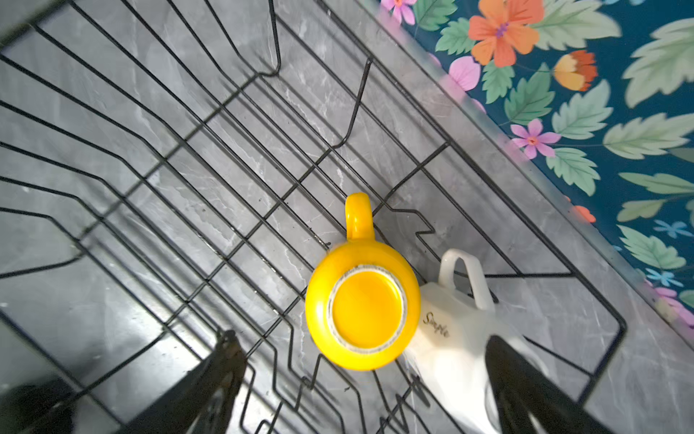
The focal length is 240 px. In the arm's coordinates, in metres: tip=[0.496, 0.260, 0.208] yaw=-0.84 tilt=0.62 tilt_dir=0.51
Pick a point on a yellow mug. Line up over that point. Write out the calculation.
Yellow mug: at (362, 304)
Where the gripper would land: (346, 309)
Gap right in the image ≈ 0.010 m
Gap up in the image ≈ 0.002 m
Image right, in the arm's axes = (cos(yaw), sin(yaw)) = (cos(-0.84), sin(-0.84)) = (0.667, -0.745)
Image up, in the arm's axes = (-sin(yaw), cos(yaw)) = (0.745, 0.667)
Move = gap right × image right + gap up × image up = 0.010 × (0.667, -0.745) + 0.002 × (0.745, 0.667) = (0.008, -0.006) m
New position = tip + move = (0.496, 0.260) + (0.008, -0.006) = (0.504, 0.254) m
Length of the move = √(0.008² + (-0.006)²) = 0.010 m
Lined up already (within 0.02 m)? 0.010 < 0.02, so yes
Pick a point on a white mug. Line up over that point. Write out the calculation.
White mug: at (458, 338)
Where the gripper would land: (346, 309)
Gap right in the image ≈ 0.076 m
Gap up in the image ≈ -0.023 m
Image right, in the arm's axes = (cos(yaw), sin(yaw)) = (cos(-0.84), sin(-0.84)) = (0.667, -0.745)
Image up, in the arm's axes = (-sin(yaw), cos(yaw)) = (0.745, 0.667)
Move = gap right × image right + gap up × image up = 0.076 × (0.667, -0.745) + (-0.023) × (0.745, 0.667) = (0.034, -0.072) m
New position = tip + move = (0.496, 0.260) + (0.034, -0.072) = (0.530, 0.188) m
Length of the move = √(0.034² + (-0.072)²) = 0.080 m
Lined up already (within 0.02 m)? 0.080 ≥ 0.02, so no
